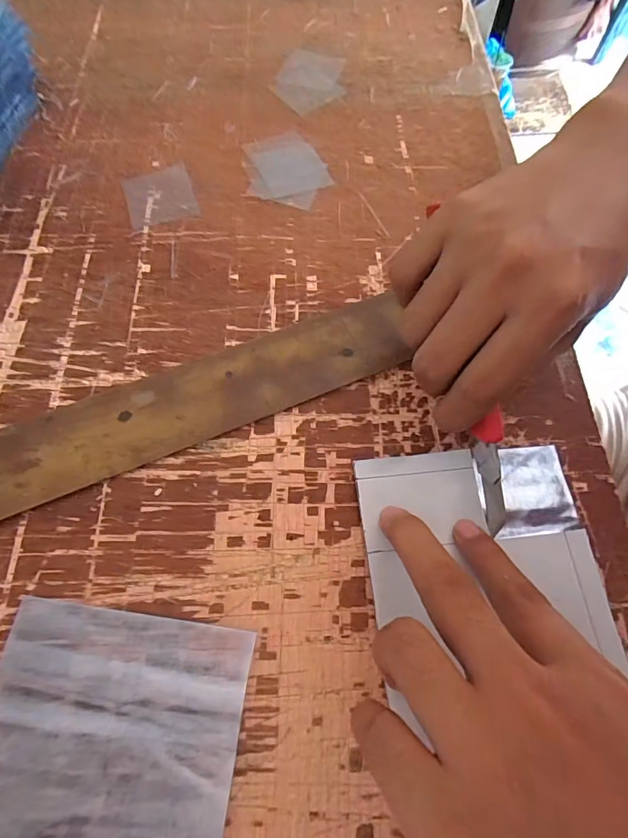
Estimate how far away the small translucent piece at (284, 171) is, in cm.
30.9
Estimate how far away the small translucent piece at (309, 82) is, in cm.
34.7
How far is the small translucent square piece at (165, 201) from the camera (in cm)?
29.8
